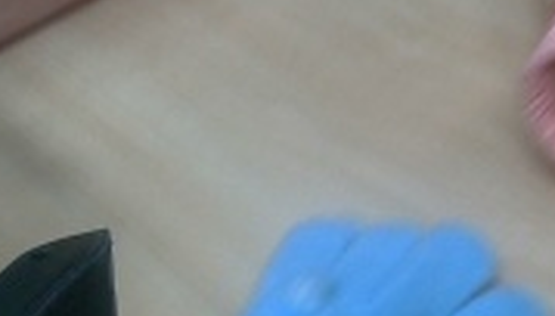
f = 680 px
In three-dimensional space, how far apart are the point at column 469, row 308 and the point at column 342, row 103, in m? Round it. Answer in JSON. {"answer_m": 0.10}
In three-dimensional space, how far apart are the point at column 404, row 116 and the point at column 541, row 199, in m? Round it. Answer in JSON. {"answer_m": 0.06}
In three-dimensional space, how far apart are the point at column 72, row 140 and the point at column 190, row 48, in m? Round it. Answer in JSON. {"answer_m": 0.07}
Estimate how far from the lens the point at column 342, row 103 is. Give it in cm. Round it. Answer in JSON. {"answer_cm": 25}
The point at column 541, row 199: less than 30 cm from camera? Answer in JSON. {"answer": true}
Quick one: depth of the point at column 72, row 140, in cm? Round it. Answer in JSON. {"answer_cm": 26}
